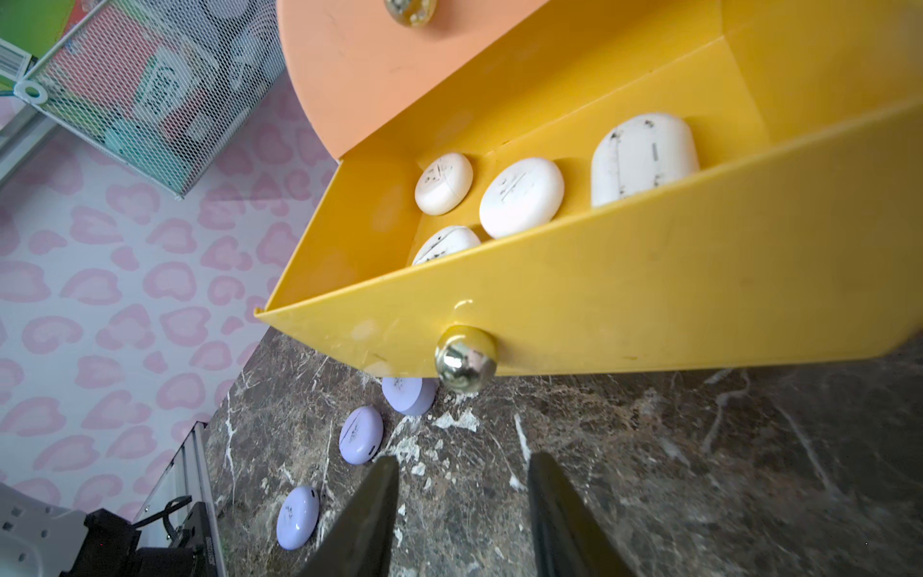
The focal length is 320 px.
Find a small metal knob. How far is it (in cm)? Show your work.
Pixel: (466, 349)
Edge pixels: (466, 326), (466, 392)
Apparent span = 392 - 326 = 66 px
True span ≈ 2.2 cm
Distance = focal length * true span / apparent span = 320 * 2.2 / 66 = 10.7 cm
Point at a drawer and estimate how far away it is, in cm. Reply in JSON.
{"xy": [757, 263], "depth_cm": 6.5}
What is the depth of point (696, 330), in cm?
8.7
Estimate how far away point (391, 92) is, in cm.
16.6
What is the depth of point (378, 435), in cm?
30.4
